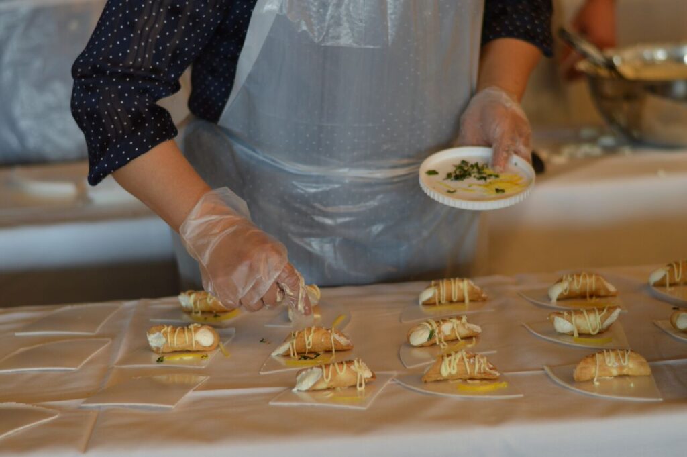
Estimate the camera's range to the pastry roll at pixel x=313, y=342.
138 centimetres
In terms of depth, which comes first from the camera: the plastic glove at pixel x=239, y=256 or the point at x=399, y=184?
the plastic glove at pixel x=239, y=256
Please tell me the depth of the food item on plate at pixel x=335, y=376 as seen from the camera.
129 centimetres
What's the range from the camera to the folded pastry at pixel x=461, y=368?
130 centimetres
